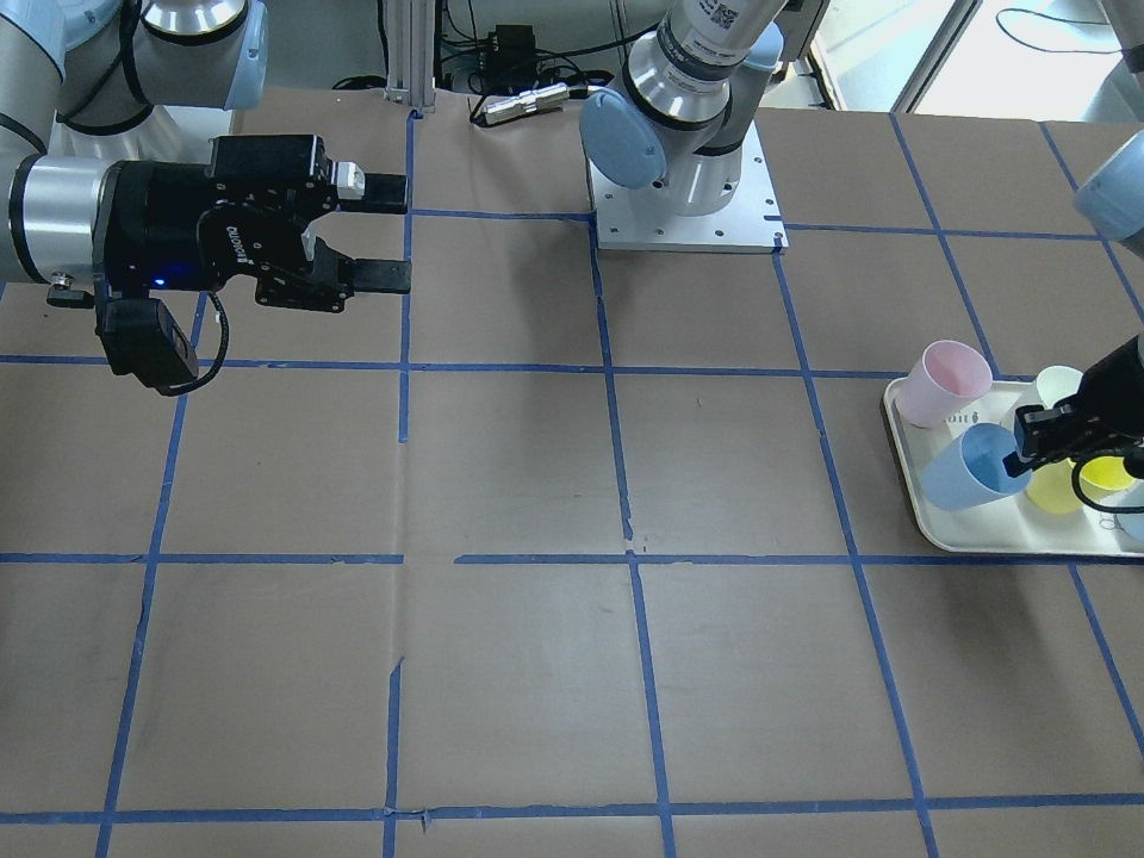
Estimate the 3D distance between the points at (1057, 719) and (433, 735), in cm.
60.2
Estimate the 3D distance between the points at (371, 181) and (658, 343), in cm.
61.8
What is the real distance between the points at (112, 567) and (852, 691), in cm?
73.9
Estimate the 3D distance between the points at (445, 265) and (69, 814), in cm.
71.0
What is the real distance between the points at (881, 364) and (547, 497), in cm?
45.1
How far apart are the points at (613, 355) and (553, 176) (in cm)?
30.3
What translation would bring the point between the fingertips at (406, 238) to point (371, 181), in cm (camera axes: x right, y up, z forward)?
-1.6, 1.8, -5.4
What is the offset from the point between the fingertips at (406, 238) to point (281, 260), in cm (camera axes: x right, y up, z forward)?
-7.8, -1.2, 0.5
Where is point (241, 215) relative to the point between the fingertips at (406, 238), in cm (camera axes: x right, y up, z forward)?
-9.1, 0.4, -3.9
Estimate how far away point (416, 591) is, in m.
0.83
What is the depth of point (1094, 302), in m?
1.08
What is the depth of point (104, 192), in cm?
47.2
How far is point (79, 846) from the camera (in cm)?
70.9
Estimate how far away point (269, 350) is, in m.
0.98
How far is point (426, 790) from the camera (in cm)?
74.4
